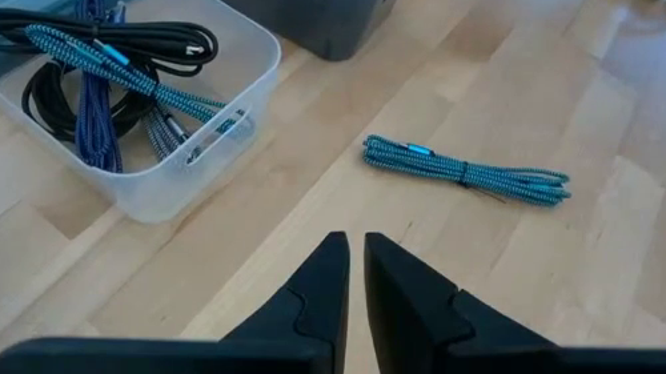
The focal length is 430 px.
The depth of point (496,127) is 391 mm.
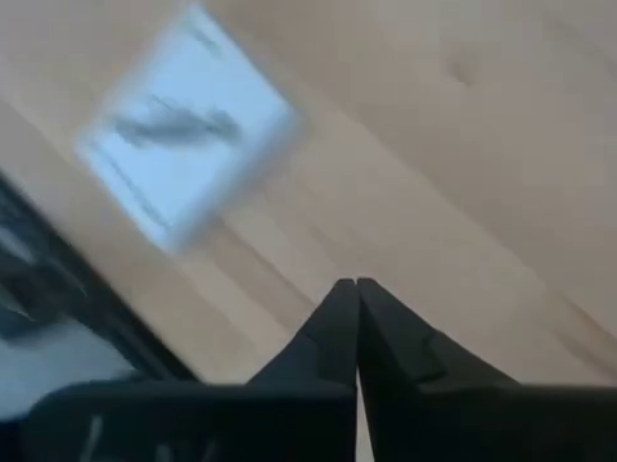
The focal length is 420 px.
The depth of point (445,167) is 211 mm.
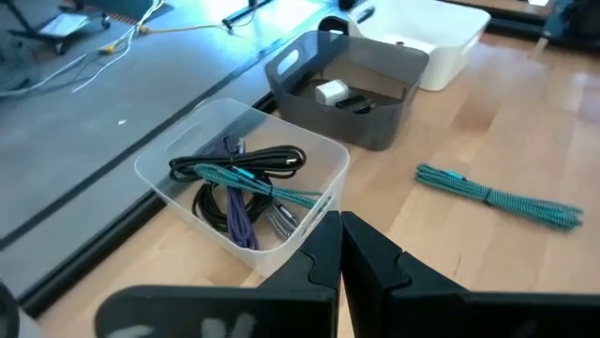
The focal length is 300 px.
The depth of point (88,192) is 1568 mm.
